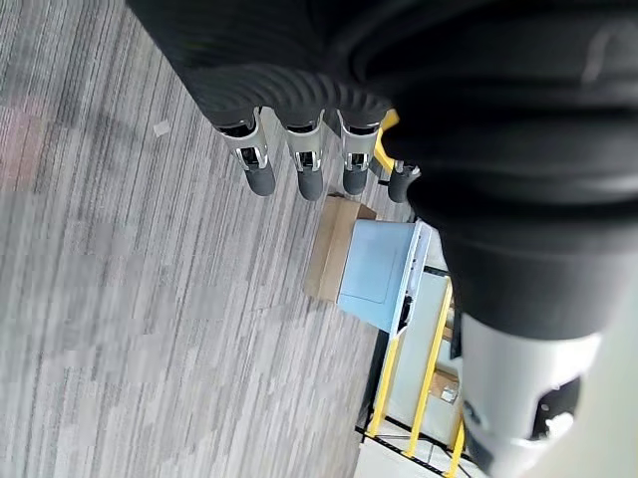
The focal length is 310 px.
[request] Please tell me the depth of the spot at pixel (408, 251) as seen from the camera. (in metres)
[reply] Around 1.039 metres
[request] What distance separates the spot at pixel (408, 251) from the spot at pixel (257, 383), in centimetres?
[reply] Around 70.7 centimetres
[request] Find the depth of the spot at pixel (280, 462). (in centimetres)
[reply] Around 147.6 centimetres
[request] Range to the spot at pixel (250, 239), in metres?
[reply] Around 0.890 metres
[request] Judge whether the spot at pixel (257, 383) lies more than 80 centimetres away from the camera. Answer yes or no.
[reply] Yes
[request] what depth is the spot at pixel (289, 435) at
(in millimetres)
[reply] Around 1483 millimetres
